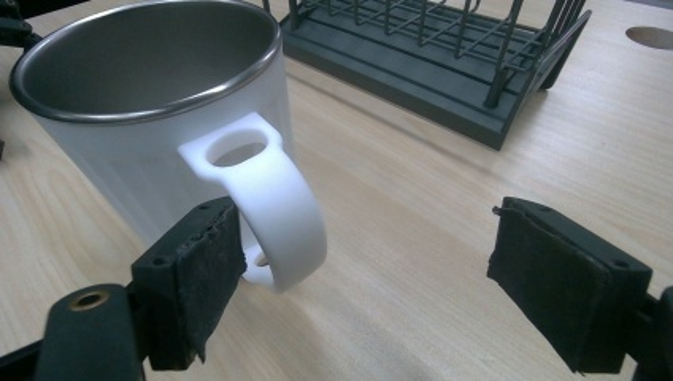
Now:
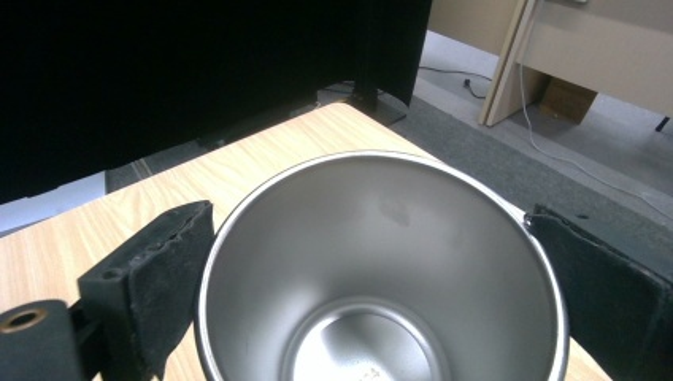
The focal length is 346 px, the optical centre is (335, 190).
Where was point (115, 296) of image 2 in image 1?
on the gripper
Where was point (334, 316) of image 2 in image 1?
out of view
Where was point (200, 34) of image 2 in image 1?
out of view
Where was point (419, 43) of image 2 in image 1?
out of view
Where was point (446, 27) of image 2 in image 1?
out of view
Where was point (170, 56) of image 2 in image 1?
out of view
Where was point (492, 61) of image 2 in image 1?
out of view
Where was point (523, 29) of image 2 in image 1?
out of view
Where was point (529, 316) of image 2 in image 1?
on the gripper
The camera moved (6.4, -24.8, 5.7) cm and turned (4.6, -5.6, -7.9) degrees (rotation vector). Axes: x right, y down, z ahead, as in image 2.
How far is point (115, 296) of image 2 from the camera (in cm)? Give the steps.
Same point in image 1: it moves with the camera, so can't triangulate
Depth by eye ≈ 5.5 cm
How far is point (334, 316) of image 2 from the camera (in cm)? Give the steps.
Same point in image 1: out of view, so can't triangulate
Depth by eye ≈ 11.7 cm
